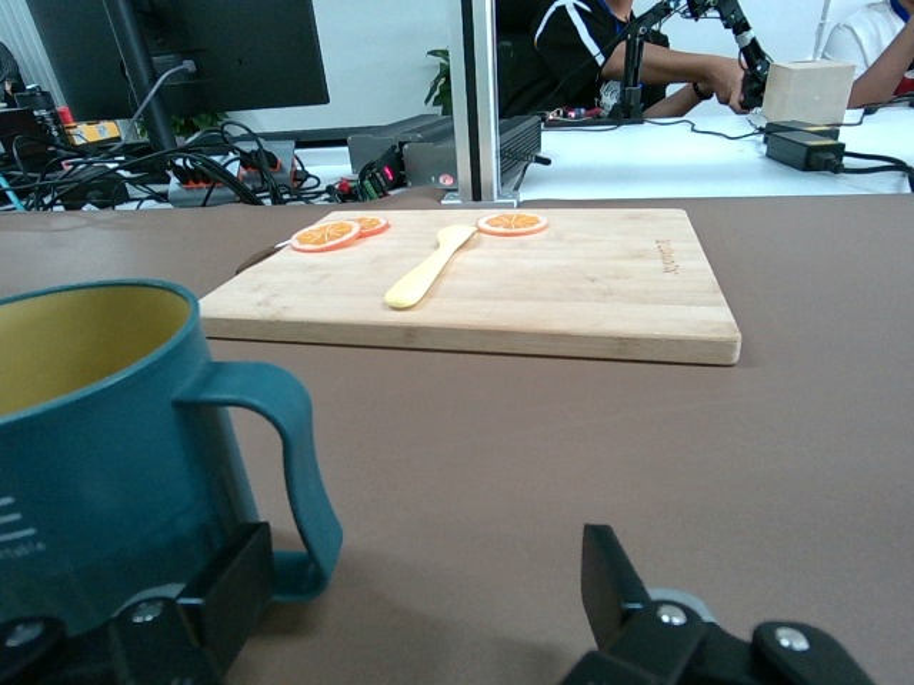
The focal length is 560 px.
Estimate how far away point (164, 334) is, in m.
0.16
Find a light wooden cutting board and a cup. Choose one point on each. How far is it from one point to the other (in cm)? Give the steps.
Light wooden cutting board: pixel (614, 284), depth ≈ 34.1 cm
Cup: pixel (124, 488), depth ≈ 12.2 cm
Offset in the image plane ≈ 18.4 cm
Depth offset = 34.1 − 12.2 = 21.9 cm
Distance = √(offset in the image plane² + depth offset²) = √(18.4² + 21.9²) = 28.6 cm
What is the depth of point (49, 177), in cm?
77.8
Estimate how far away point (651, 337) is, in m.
0.28
